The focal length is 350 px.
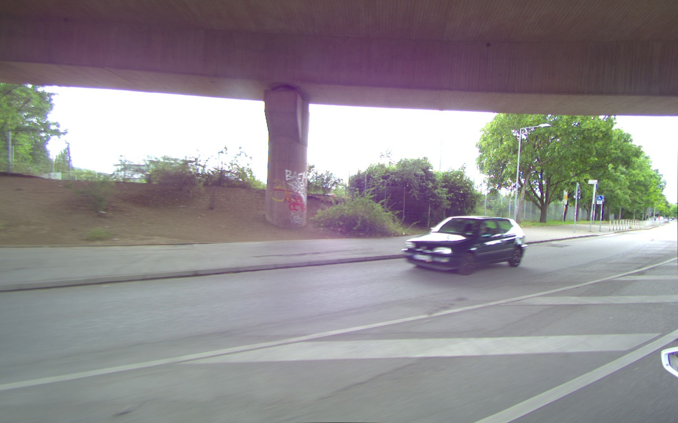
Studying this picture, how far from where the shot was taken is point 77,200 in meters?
14.2

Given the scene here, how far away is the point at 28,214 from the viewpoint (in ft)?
41.3

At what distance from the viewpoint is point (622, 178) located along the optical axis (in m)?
55.2

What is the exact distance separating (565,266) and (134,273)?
11095 millimetres

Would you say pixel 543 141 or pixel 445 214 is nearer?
pixel 445 214

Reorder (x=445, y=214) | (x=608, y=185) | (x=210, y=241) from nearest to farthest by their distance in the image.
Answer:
(x=210, y=241) → (x=445, y=214) → (x=608, y=185)

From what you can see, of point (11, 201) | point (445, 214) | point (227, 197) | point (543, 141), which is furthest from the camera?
point (543, 141)

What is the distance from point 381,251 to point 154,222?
8914 millimetres

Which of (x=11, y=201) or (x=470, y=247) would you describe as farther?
(x=11, y=201)

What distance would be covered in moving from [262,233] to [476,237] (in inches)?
340

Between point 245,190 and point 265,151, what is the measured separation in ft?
13.4

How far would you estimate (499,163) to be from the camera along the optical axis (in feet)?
116

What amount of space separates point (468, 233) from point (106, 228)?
1214 cm

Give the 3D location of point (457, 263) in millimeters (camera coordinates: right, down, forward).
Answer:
(2964, 1208, 8907)

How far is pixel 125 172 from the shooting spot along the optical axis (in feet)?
63.1

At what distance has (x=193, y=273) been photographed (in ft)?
26.3

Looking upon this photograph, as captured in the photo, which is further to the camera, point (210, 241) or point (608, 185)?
point (608, 185)

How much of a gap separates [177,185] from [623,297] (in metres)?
18.0

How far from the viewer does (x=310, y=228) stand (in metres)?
16.4

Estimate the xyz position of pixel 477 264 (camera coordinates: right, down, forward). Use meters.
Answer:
(3.52, 1.26, 9.00)

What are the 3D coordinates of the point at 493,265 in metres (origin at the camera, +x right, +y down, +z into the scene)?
(4.26, 1.39, 9.77)

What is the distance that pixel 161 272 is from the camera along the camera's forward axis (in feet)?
25.3

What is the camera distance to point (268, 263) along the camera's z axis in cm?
908
